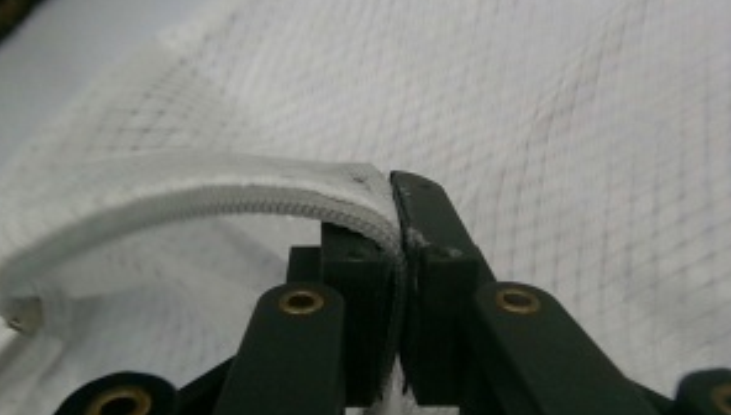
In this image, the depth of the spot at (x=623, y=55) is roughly 16.9 cm.
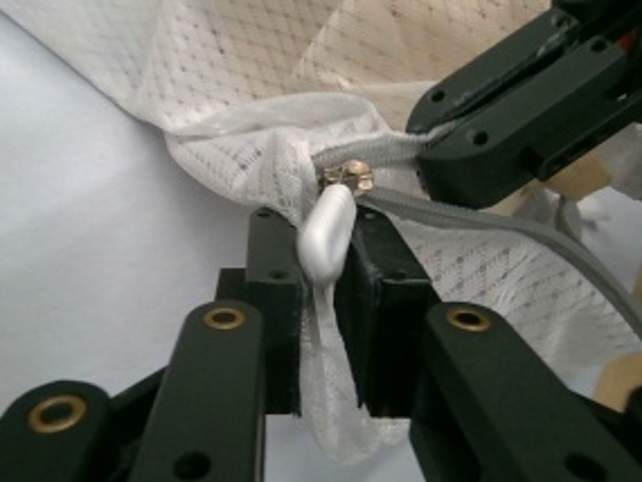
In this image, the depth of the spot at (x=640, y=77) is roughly 10.0 cm.
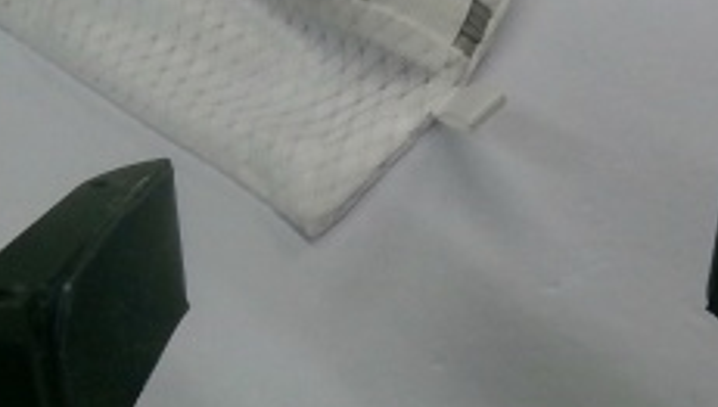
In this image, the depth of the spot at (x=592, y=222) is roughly 15.7 cm.
